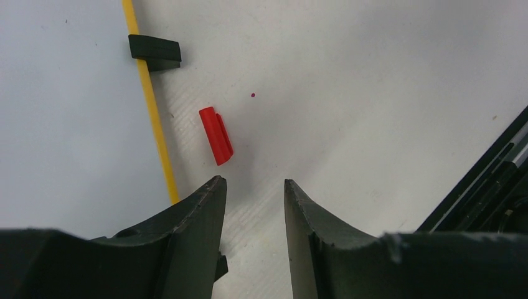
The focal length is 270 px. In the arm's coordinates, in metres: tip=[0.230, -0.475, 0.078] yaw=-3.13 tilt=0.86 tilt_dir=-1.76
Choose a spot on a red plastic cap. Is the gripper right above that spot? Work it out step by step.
Red plastic cap: pixel (212, 118)
Going straight down, the gripper lands at: (239, 171)
Gap right in the image ≈ -0.022 m
Gap up in the image ≈ 0.039 m
Image right, in the arm's axes = (cos(yaw), sin(yaw)) = (cos(-3.13), sin(-3.13)) = (-1.000, -0.012)
Image up, in the arm's axes = (-sin(yaw), cos(yaw)) = (0.012, -1.000)
Move = gap right × image right + gap up × image up = -0.022 × (-1.000, -0.012) + 0.039 × (0.012, -1.000) = (0.022, -0.039) m
Target = tip + move = (0.230, -0.475) + (0.022, -0.039) = (0.252, -0.514) m
Distance to move = √(0.022² + (-0.039)²) = 0.045 m
Lined up (within 0.02 m)? 0.045 ≥ 0.02, so no
